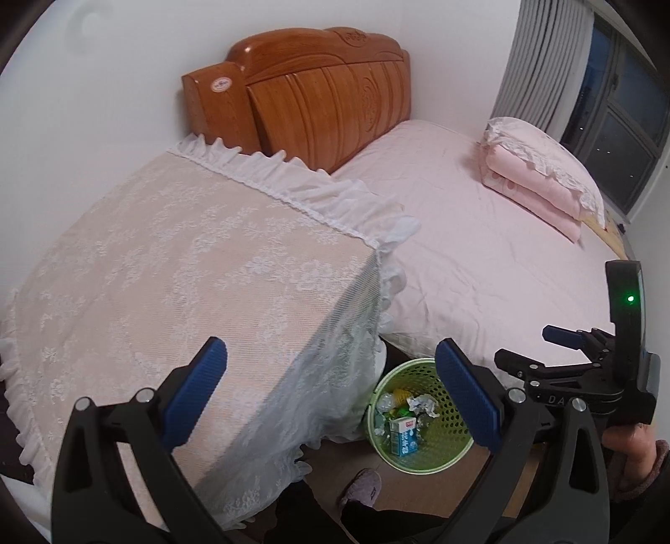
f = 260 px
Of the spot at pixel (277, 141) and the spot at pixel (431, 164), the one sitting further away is the spot at pixel (431, 164).
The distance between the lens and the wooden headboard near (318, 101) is 71cm.
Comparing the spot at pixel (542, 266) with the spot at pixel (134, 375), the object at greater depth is the spot at pixel (542, 266).
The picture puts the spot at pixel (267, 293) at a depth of 29cm.
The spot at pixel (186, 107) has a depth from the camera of 47cm.
